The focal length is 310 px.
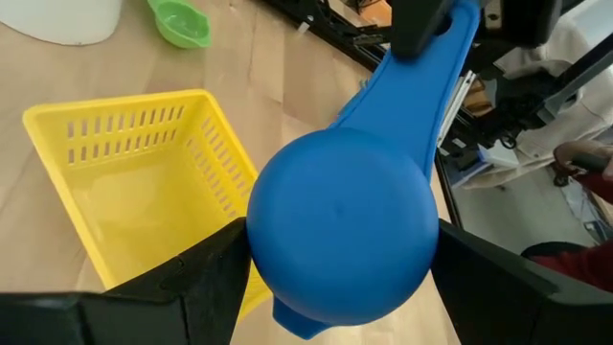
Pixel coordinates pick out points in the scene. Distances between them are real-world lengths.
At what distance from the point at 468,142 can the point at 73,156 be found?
0.783 meters

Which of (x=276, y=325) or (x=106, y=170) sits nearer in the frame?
(x=106, y=170)

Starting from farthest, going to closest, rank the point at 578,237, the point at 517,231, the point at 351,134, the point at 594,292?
the point at 578,237 → the point at 517,231 → the point at 351,134 → the point at 594,292

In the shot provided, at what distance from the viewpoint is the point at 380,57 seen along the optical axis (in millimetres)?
563

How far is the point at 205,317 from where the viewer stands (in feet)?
0.230

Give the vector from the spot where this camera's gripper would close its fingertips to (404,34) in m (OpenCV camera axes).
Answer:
(0.028, -0.076, 0.014)

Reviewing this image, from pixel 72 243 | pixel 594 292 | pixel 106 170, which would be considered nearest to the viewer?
pixel 594 292

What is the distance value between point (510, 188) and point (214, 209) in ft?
10.265

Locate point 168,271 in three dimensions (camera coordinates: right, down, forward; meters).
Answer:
(-0.031, 0.021, 0.067)

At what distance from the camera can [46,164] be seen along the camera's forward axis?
15.2cm

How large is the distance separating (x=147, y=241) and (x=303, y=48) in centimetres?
35.6

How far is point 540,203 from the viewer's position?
3103mm

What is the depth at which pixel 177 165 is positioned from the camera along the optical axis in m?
0.252

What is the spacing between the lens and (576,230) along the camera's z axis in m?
3.409

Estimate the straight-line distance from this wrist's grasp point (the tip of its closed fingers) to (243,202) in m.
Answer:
0.140

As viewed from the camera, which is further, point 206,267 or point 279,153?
point 279,153

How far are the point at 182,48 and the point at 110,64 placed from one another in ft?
0.254

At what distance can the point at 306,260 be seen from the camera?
8.3cm

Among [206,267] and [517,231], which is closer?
[206,267]

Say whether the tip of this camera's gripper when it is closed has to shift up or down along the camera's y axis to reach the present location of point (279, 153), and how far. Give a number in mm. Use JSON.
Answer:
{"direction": "up", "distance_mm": 26}

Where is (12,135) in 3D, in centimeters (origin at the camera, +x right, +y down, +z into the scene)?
(-18.9, -2.6, 19.6)

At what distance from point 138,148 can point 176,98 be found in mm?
51

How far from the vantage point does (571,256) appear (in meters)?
0.683

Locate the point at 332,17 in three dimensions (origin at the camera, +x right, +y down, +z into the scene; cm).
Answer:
(3.9, -26.2, 51.1)

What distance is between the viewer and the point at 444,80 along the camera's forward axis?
116 millimetres

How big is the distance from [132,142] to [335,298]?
0.666 feet

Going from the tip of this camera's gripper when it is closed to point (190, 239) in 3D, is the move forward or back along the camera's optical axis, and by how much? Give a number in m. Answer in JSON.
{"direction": "forward", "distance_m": 0.123}
